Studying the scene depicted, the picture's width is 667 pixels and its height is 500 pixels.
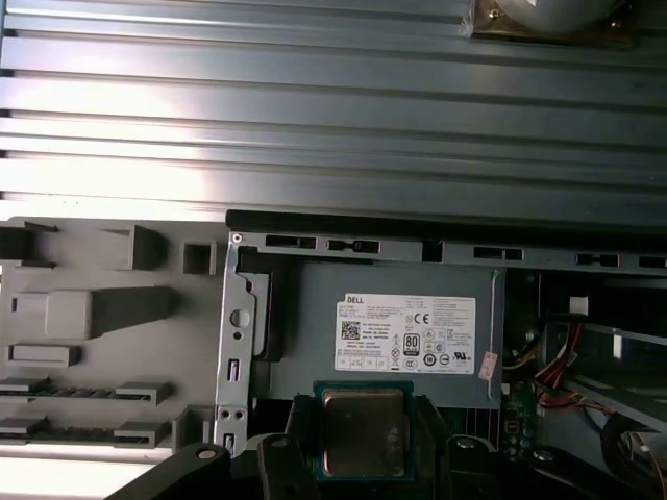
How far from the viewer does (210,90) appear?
1.305ft

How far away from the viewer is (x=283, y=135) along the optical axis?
15.61 inches

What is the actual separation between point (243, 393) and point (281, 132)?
0.869ft

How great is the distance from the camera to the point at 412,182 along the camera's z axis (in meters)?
0.396

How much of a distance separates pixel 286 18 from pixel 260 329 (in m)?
0.331

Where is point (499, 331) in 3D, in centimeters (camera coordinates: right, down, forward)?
(9.3, 4.3, 23.0)

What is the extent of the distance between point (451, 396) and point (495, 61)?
33.4 cm

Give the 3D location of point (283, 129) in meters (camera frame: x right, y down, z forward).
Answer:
(-0.048, -0.122, 0.397)

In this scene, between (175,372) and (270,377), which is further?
(175,372)

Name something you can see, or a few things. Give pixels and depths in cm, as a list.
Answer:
- power supply (307, 333): 22.8 cm
- cpu (362, 431): 15.0 cm

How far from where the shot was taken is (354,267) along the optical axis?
0.230 metres

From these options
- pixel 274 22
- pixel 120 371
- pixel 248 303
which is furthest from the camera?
pixel 274 22

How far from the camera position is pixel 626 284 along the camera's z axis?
28.5 cm

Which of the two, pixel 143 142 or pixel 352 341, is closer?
pixel 352 341

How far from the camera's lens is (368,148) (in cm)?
39.7

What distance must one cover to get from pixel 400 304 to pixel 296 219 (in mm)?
74

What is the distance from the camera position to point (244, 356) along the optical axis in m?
0.213

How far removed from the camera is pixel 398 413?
15.0cm
